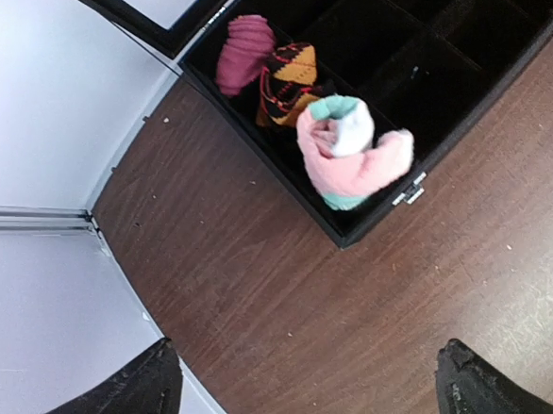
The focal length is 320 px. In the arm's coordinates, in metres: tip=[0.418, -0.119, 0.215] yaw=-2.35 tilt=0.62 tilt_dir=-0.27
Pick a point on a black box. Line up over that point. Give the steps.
Black box: at (422, 39)
Going straight down, the gripper lands at: (381, 276)
Offset right in the image ~ 0.051 m
Offset up in the image ~ 0.202 m
Image right, in the arm's axes = (cos(yaw), sin(yaw)) = (cos(-2.35), sin(-2.35)) = (-0.703, -0.711)
Image up, in the arm's axes = (-sin(yaw), cos(yaw)) = (0.711, -0.703)
Move = offset right * image right + offset up * image up = 0.051 * (-0.703, -0.711) + 0.202 * (0.711, -0.703) = (0.108, -0.178) m
New position = tip + move = (0.418, -0.119) + (0.108, -0.178) = (0.526, -0.297) m
Length of the move = sqrt(0.108**2 + (-0.178)**2) = 0.208 m
Lined up already (within 0.02 m)? 0.208 >= 0.02, so no
